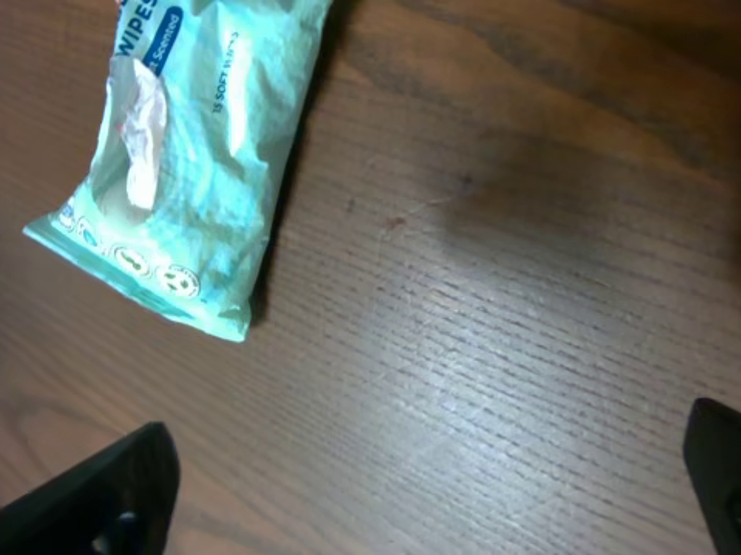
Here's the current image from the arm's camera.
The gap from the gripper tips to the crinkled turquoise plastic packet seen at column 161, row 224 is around 10.0 cm.
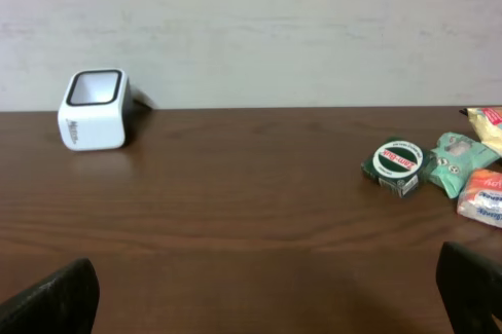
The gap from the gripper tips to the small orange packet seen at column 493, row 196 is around 34.5 cm.
